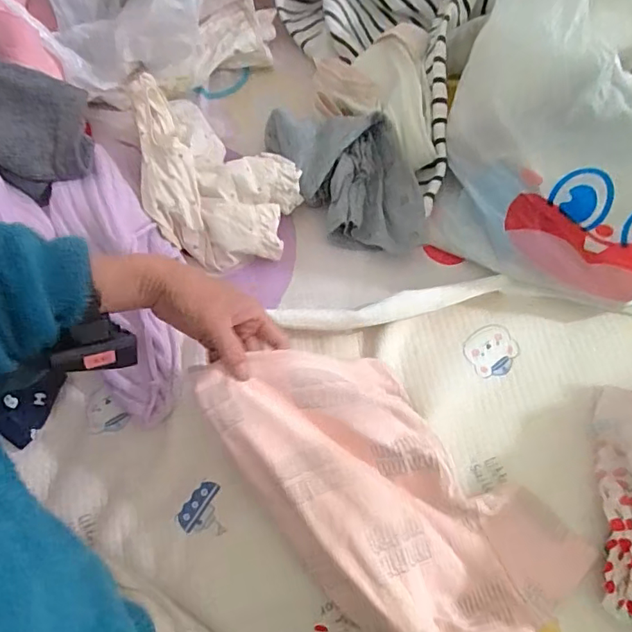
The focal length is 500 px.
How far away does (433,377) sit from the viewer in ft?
1.714

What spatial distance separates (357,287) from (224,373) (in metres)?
0.208

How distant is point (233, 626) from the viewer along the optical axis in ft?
1.460

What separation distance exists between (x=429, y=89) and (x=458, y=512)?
0.444 m

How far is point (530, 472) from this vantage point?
47.7 cm

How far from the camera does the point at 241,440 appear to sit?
16.46 inches

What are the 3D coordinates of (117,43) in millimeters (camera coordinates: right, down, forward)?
(-234, -318, 606)

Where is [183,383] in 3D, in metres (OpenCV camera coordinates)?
(-0.139, 0.071, 0.519)

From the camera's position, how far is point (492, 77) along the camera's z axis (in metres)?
0.503

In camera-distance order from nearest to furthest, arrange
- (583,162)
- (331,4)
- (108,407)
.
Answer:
(583,162) < (108,407) < (331,4)

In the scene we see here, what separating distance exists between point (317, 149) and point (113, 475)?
0.408 m

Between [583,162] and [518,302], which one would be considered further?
[518,302]

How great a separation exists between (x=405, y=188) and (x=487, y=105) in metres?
0.111

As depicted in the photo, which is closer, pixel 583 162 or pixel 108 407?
pixel 583 162

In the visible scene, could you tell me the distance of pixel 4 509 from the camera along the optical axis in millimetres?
223

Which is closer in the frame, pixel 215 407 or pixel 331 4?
pixel 215 407

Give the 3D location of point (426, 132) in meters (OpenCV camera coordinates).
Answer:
(0.120, -0.199, 0.564)

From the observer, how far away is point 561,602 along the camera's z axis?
0.443 meters

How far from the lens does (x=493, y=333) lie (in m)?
0.530

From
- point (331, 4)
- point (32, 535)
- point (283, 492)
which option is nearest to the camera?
point (32, 535)

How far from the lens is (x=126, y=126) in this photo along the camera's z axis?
26.63 inches

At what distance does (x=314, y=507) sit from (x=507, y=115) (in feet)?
1.333

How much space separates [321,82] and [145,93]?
20.6 centimetres
